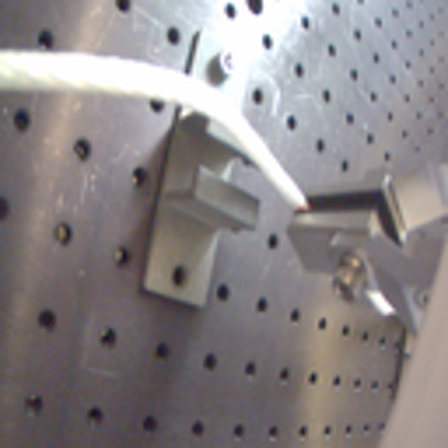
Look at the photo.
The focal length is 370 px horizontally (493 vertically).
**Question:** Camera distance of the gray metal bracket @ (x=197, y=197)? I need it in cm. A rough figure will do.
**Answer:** approx. 13 centimeters

